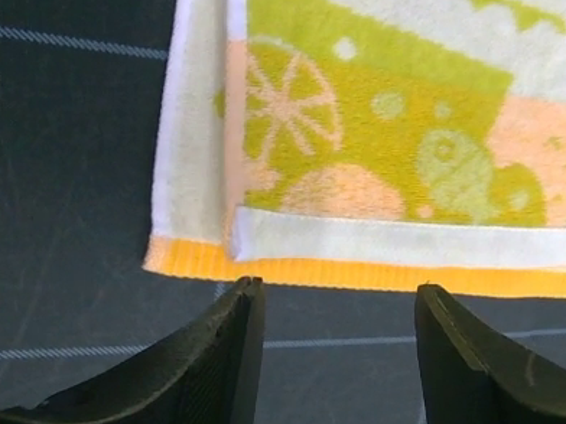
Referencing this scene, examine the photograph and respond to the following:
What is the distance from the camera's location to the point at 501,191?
0.239 meters

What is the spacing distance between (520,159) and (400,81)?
0.225 ft

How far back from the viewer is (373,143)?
218mm

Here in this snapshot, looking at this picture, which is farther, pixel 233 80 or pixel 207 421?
pixel 233 80

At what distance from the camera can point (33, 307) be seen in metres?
0.207

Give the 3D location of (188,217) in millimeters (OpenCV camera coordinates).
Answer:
(-33, 2, 208)

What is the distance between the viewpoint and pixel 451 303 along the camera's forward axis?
122 millimetres

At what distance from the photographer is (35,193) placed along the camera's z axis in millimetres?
198

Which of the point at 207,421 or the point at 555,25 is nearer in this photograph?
the point at 207,421

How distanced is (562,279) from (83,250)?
0.217 m

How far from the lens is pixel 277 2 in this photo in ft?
0.641

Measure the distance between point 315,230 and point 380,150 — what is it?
0.040 meters

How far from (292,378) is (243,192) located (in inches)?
3.49

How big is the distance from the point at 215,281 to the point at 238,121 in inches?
2.47

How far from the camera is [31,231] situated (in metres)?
0.201

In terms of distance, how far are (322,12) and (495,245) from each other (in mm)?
127

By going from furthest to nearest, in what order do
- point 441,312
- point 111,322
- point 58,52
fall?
point 111,322, point 58,52, point 441,312

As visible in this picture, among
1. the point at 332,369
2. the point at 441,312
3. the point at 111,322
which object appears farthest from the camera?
the point at 332,369

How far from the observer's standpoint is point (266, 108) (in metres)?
0.203

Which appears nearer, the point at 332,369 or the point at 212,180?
the point at 212,180

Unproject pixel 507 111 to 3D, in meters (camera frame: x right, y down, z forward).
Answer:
(0.094, -0.042, 0.230)

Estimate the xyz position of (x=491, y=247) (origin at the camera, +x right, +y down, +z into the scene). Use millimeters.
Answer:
(94, 16, 246)

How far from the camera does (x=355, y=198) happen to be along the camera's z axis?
0.724 feet
